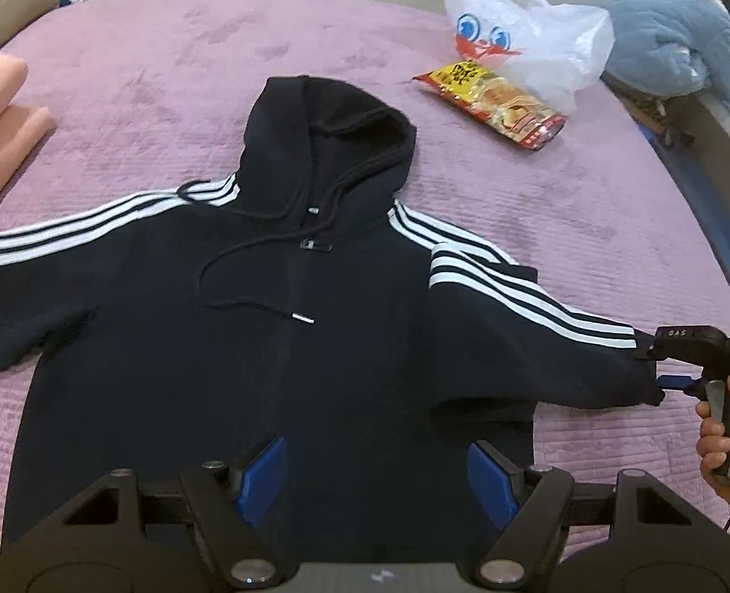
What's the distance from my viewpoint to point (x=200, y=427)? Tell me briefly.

Point (x=200, y=427) sits about 35 centimeters away.

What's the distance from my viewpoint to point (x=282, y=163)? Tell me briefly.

Point (x=282, y=163) sits about 51 centimeters away.

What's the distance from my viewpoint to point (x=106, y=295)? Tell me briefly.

Point (x=106, y=295) sits about 40 centimeters away.

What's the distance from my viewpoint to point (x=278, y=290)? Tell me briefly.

Point (x=278, y=290) sits about 44 centimeters away.

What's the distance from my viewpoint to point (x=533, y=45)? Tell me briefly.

Point (x=533, y=45) sits about 79 centimeters away.

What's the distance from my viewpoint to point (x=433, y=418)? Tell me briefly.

Point (x=433, y=418) sits about 39 centimeters away.

